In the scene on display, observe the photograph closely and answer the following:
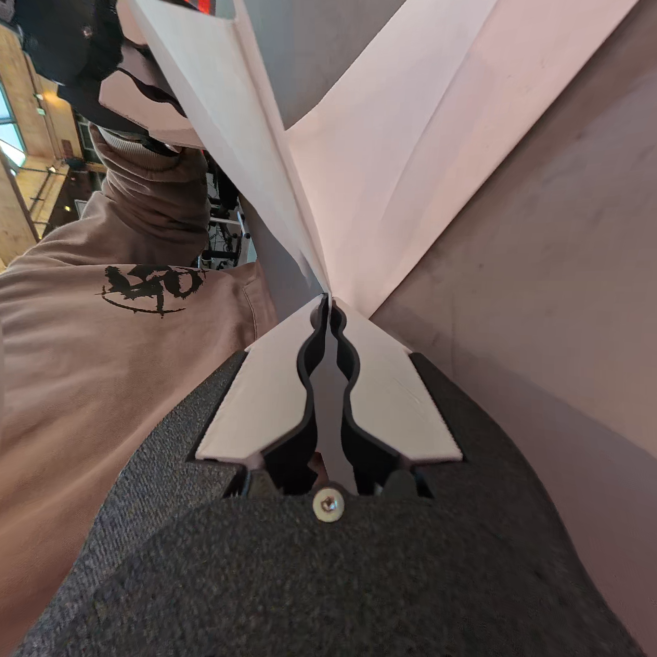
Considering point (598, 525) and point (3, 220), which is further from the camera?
point (3, 220)

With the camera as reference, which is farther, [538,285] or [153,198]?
[153,198]

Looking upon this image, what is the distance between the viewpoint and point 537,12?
0.246 feet

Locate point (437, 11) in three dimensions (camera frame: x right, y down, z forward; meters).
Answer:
(0.040, -0.117, 0.102)

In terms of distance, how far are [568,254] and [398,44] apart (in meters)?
0.119

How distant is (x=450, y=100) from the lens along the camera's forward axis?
0.099 metres

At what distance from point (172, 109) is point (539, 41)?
205 mm

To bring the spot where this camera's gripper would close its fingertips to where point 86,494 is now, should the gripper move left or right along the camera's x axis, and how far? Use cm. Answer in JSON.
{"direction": "left", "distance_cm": 19.4}

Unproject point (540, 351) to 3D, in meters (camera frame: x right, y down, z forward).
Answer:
(0.060, 0.006, 0.078)

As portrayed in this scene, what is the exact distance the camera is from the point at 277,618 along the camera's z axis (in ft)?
0.129

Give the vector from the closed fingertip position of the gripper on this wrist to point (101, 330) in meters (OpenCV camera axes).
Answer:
(-0.245, 0.016, 0.146)

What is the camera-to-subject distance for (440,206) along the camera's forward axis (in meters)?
0.104

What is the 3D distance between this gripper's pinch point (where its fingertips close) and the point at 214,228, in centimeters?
447.5

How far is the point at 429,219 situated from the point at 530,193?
3.5cm

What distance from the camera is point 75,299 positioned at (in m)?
0.312

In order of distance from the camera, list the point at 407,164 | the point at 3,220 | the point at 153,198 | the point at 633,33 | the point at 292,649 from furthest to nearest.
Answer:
the point at 3,220
the point at 153,198
the point at 407,164
the point at 633,33
the point at 292,649

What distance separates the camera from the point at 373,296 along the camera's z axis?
141 mm

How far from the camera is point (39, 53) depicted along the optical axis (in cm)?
18.2

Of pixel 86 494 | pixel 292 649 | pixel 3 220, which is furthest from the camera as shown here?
pixel 3 220

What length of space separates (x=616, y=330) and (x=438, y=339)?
50mm

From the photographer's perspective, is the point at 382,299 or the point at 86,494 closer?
the point at 382,299

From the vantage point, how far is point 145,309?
1.079 feet

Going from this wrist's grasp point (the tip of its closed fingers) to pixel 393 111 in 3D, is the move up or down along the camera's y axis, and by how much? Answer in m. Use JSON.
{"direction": "up", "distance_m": 0.083}

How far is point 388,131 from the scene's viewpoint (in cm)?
12.7

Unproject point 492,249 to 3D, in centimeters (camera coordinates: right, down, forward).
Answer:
(5.2, -2.5, 8.8)

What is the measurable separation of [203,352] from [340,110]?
261mm

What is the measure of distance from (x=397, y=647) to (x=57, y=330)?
1.261 feet
